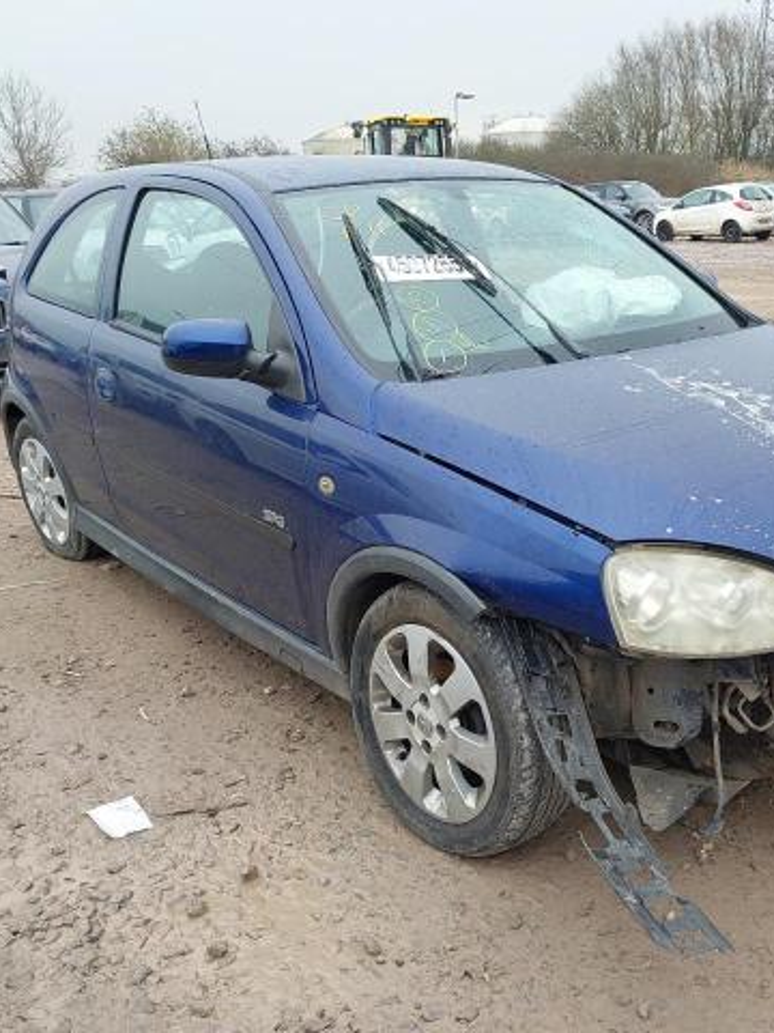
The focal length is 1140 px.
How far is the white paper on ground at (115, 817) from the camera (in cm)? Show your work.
Opposite edges: (95, 826), (145, 810)
True span ≈ 15.0 cm
Apparent span = √((145 − 95)² + (826 − 810)²) = 52 px
Distance = focal length × true span ÷ apparent span = 1140 × 15.0 ÷ 52 = 328.8 cm
